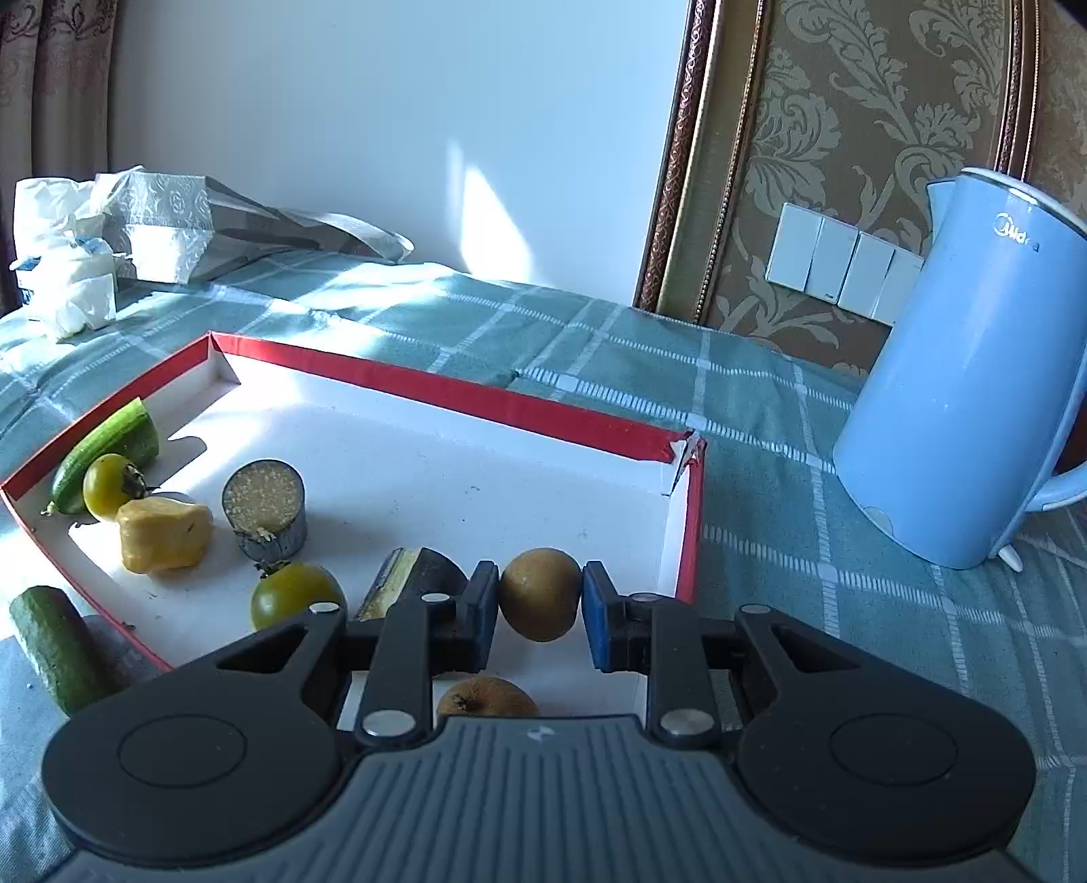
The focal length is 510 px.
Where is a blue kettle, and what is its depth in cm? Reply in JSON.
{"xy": [949, 445], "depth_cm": 22.4}
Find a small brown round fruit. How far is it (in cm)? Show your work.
Position in the image: (541, 581)
Edge pixels: (530, 639), (548, 548)
Apparent size = sqrt((548 - 530)**2 + (639 - 548)**2) = 93 px
Actual size ~ 2.5 cm
Distance = focal length * actual size / apparent size = 510 * 2.5 / 93 = 13.7 cm
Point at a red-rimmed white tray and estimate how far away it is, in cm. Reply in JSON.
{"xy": [466, 470], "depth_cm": 25.2}
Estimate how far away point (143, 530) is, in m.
0.158
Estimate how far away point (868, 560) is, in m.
0.241
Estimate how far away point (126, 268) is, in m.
0.422
